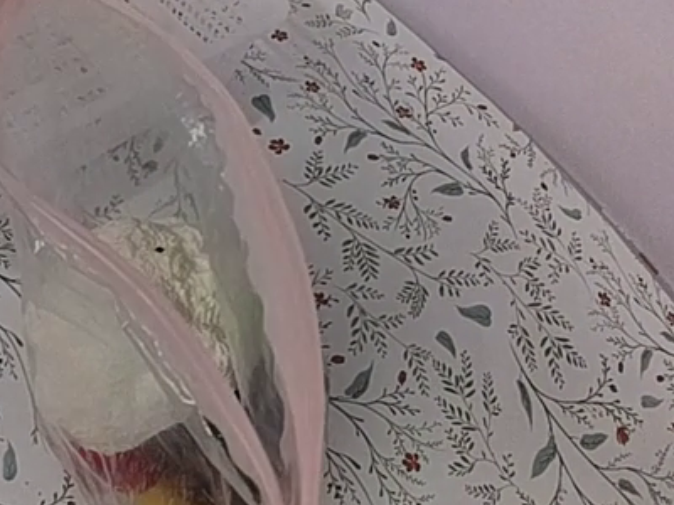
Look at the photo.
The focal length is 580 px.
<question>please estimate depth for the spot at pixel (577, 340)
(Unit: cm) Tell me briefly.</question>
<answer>From where the picture was taken, the spot at pixel (577, 340) is about 47.1 centimetres away.</answer>
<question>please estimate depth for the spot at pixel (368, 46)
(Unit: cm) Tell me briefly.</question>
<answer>From where the picture was taken, the spot at pixel (368, 46) is about 57.0 centimetres away.</answer>
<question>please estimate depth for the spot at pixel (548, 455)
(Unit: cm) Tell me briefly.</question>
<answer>From where the picture was taken, the spot at pixel (548, 455) is about 41.6 centimetres away.</answer>
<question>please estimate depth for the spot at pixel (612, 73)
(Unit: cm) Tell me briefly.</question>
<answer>From where the picture was taken, the spot at pixel (612, 73) is about 47.5 centimetres away.</answer>
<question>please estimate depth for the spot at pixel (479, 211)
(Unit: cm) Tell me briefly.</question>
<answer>From where the picture was taken, the spot at pixel (479, 211) is about 50.5 centimetres away.</answer>
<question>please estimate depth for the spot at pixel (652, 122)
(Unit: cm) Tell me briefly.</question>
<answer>From where the picture was taken, the spot at pixel (652, 122) is about 47.1 centimetres away.</answer>
